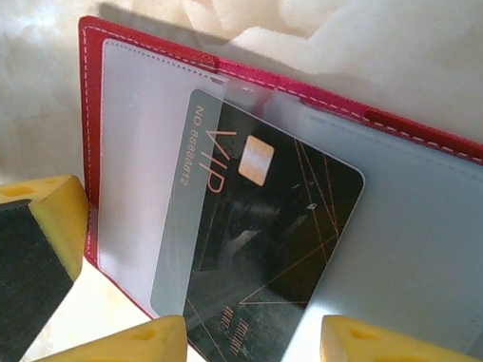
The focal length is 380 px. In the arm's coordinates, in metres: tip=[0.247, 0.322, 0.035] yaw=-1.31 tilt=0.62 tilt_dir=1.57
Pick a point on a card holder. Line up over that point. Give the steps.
Card holder: at (444, 258)
Where the gripper would land: (282, 305)
Gap right in the image ≈ 0.037 m
Gap up in the image ≈ 0.023 m
Image right, in the arm's axes = (cos(yaw), sin(yaw)) = (cos(-1.31), sin(-1.31)) = (0.258, -0.966)
Image up, in the arm's axes = (-sin(yaw), cos(yaw)) = (0.966, 0.258)
Move = gap right × image right + gap up × image up = 0.037 × (0.258, -0.966) + 0.023 × (0.966, 0.258) = (0.032, -0.030) m
Target = tip + move = (0.247, 0.322) + (0.032, -0.030) = (0.279, 0.292) m
Distance to move = √(0.032² + (-0.030)²) = 0.044 m
Lined up already (within 0.02 m)? 0.044 ≥ 0.02, so no
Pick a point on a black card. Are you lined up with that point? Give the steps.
Black card: at (262, 202)
Where the gripper would land: (282, 305)
Gap right in the image ≈ -0.007 m
Gap up in the image ≈ 0.029 m
Image right, in the arm's axes = (cos(yaw), sin(yaw)) = (cos(-1.31), sin(-1.31)) = (0.258, -0.966)
Image up, in the arm's axes = (-sin(yaw), cos(yaw)) = (0.966, 0.258)
Move = gap right × image right + gap up × image up = -0.007 × (0.258, -0.966) + 0.029 × (0.966, 0.258) = (0.026, 0.014) m
Target = tip + move = (0.247, 0.322) + (0.026, 0.014) = (0.273, 0.336) m
Distance to move = √(0.026² + 0.014²) = 0.030 m
Lined up (within 0.02 m)? 0.030 ≥ 0.02, so no
